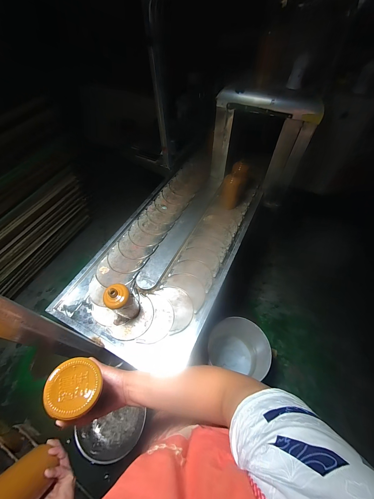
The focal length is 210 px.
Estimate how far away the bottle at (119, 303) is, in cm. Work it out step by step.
Edge pixels: (105, 289), (139, 311)
Physical size ≈ 13.9 cm
Size in the image = √((139 - 105)² + (311 - 289)²) = 40 px
Distance = focal length · physical size / size in the image = 210 · 13.9 / 40 = 73.0 cm
